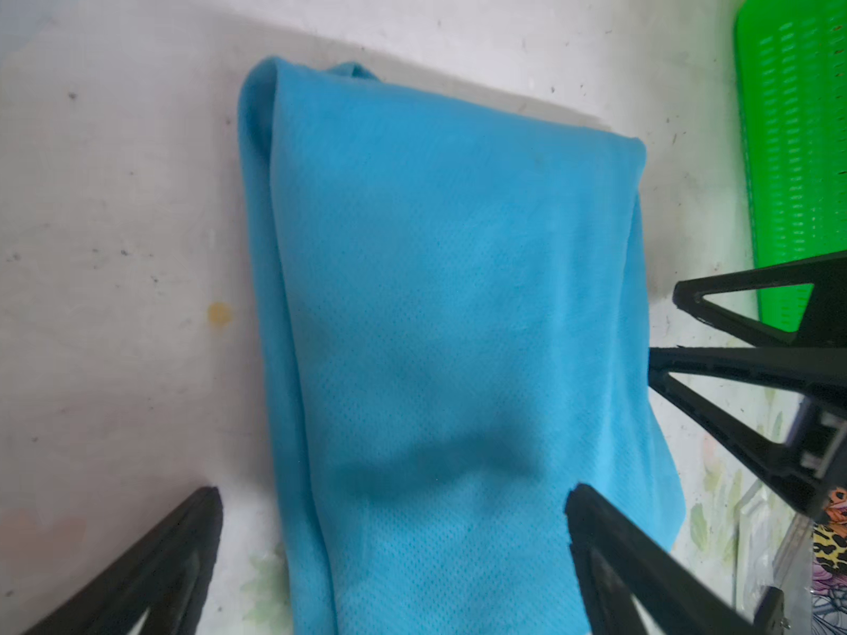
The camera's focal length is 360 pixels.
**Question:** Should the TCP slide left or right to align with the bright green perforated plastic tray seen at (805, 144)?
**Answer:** Right, that's it.

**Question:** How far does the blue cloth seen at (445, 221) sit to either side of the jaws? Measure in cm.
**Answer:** Probably 1.3cm right.

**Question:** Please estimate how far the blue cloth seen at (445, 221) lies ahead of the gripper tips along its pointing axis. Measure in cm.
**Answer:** About 3.8cm along the axis.

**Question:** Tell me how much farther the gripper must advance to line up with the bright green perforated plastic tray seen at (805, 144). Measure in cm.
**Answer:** I'd say 24.4cm.

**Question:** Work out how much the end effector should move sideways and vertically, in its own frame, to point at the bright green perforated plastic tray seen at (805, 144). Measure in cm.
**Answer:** The gripper should go 32.3cm right and 6.9cm up.

